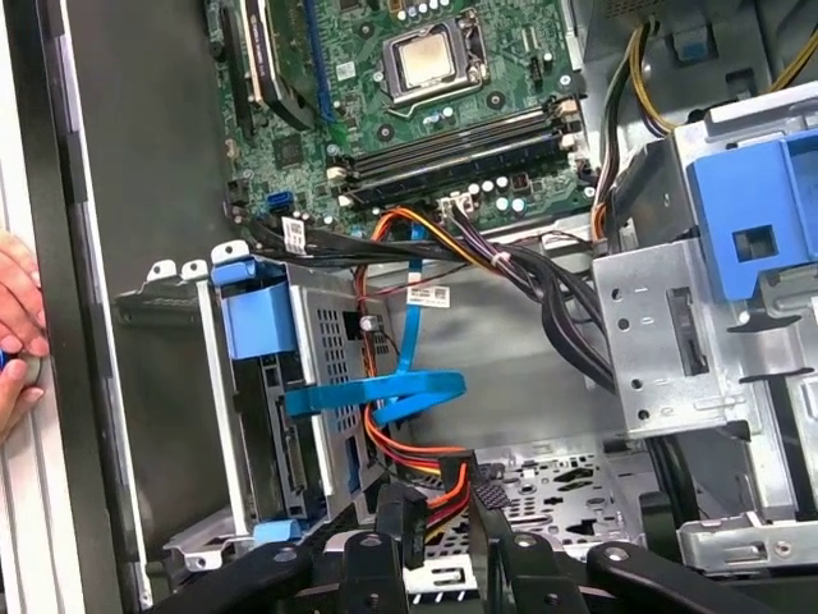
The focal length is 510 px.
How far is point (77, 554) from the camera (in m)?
0.203
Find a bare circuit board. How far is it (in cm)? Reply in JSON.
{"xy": [364, 108], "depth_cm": 34.8}
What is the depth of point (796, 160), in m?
0.153
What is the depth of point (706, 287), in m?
0.162
